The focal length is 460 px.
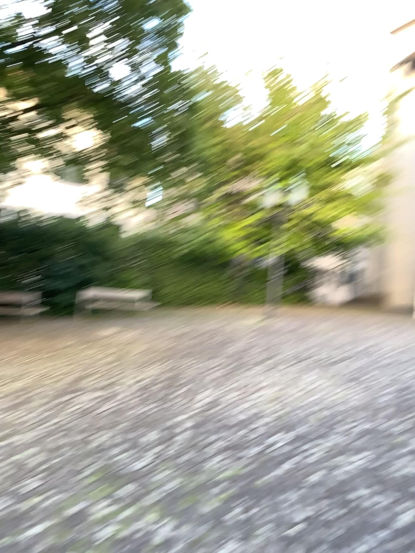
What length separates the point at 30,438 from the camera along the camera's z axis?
3.55 meters

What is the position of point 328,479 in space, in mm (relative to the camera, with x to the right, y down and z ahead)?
(772, 1325, 2906)

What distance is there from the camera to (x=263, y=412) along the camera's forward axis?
4.27 m

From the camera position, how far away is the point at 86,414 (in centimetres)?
413

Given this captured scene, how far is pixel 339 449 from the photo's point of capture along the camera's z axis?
11.2 ft

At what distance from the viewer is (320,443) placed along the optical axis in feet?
11.6

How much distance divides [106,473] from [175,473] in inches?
17.6

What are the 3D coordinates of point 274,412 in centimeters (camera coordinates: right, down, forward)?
(63, 132, 427)

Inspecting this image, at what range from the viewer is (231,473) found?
2.98 meters

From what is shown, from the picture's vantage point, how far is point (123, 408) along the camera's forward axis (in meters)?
4.34

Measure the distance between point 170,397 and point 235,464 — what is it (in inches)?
66.9

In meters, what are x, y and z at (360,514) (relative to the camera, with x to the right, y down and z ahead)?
(0.84, 1.33, 2.50)

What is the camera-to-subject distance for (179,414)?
418cm

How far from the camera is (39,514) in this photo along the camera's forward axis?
2.47 meters
